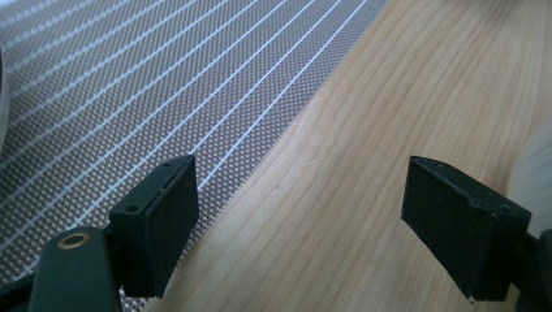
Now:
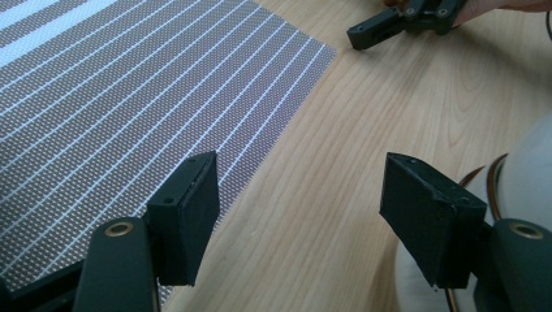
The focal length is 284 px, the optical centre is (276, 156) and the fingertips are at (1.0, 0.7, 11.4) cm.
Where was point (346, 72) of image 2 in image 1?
[417, 1]
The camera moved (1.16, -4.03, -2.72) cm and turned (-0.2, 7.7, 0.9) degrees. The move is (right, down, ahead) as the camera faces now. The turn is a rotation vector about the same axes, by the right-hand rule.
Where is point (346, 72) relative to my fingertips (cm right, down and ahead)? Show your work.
In image 1: (417, 1)
Lens distortion: small
Corrected for the turn = (417, 1) rotated by (0.2, -7.7, -0.9) degrees = (370, 6)
Shift in y = 6 - 72 = -66 px
Pixels from centre = 6 - 156 = -150 px
Depth = (focal length · move down - pixels from centre · move ahead) / shift = (284 · (-4.03) - (-150) · (-2.72)) / (-66) = (-1144.52 - 408) / (-66) = -1552.52 / (-66) = 23.5 cm
Right of the camera = (x - centre x) · depth / focal length = (346 - 276) · 23.5 / 284 = 5.8 cm
Down from the camera = (y - centre y) · depth / focal length = (72 - 156) · 23.5 / 284 = -7.0 cm
Offset = (right, down, depth) - fingertips = (5.8, -7.0, 23.5) - (1.0, 0.7, 11.4) = (4.8, -7.7, 12.1) cm
Between the fingers? no
